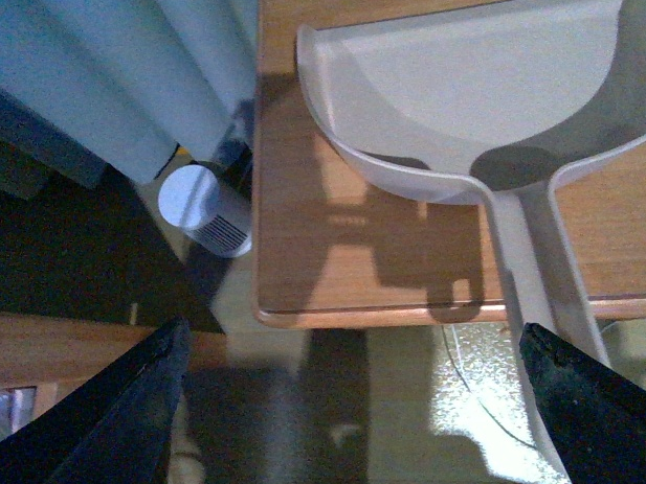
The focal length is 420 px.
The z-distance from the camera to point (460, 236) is 26.3 centimetres.
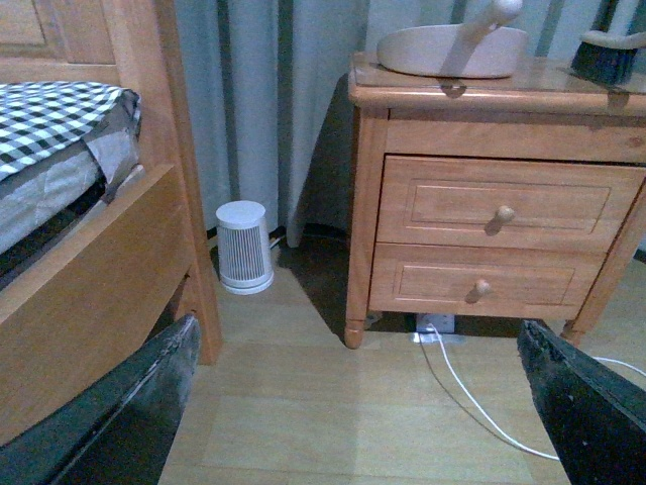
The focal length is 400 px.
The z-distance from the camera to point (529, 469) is 62.3 centimetres.
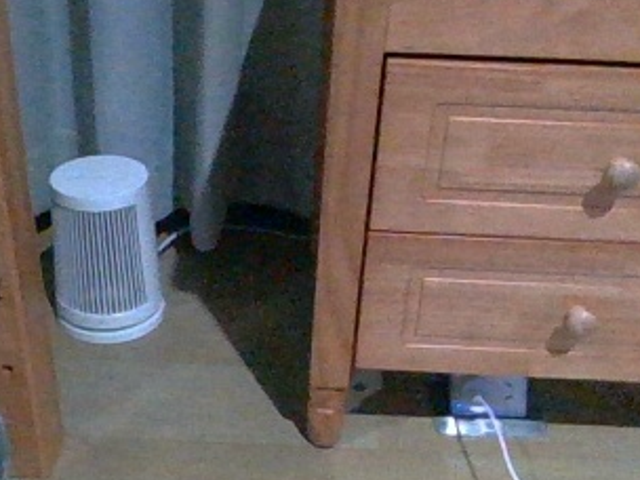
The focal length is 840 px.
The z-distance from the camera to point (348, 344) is 76.8 centimetres.
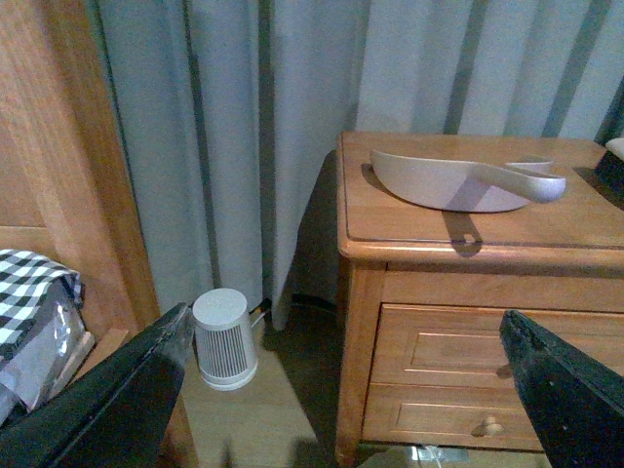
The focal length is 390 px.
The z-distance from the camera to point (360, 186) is 53.7 centimetres.
